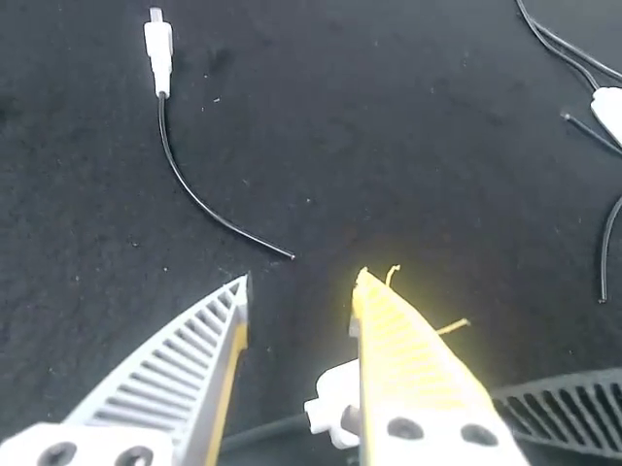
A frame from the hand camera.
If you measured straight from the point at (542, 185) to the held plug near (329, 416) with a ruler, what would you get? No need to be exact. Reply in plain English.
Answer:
The distance is about 20 cm.
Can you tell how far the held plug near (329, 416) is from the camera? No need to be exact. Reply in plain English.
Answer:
That's 17 cm.
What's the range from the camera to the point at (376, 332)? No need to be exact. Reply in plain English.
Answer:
Depth: 11 cm.
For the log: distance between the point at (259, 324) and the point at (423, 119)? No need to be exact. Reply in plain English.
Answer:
The distance is about 18 cm.
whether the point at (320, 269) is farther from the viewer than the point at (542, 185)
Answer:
no
